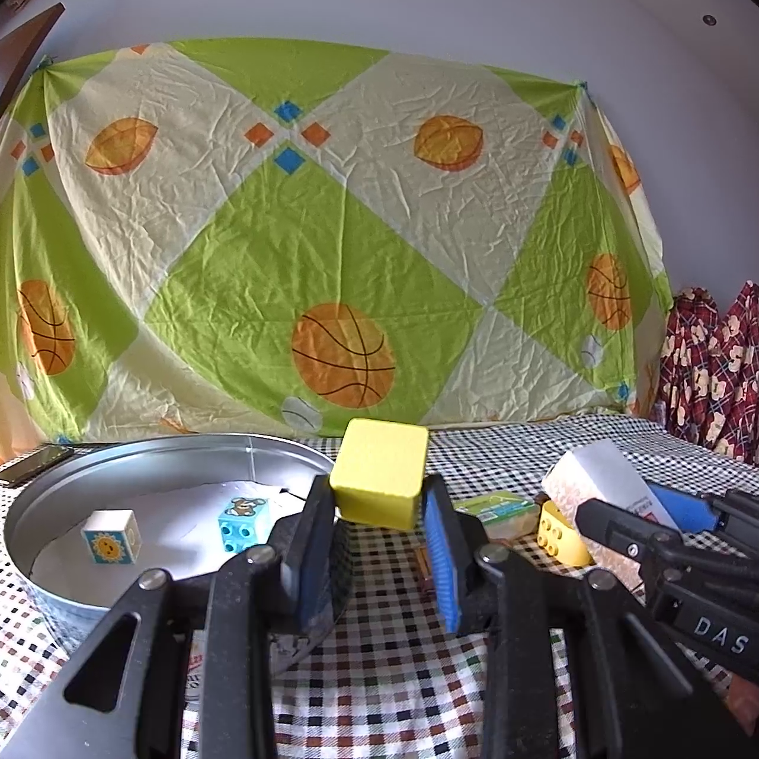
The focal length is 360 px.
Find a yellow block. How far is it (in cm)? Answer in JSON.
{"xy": [376, 476], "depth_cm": 11.2}
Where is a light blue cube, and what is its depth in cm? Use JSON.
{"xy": [245, 519], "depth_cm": 23.9}
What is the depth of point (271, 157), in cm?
44.8
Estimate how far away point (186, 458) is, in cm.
33.9
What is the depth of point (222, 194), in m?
0.442
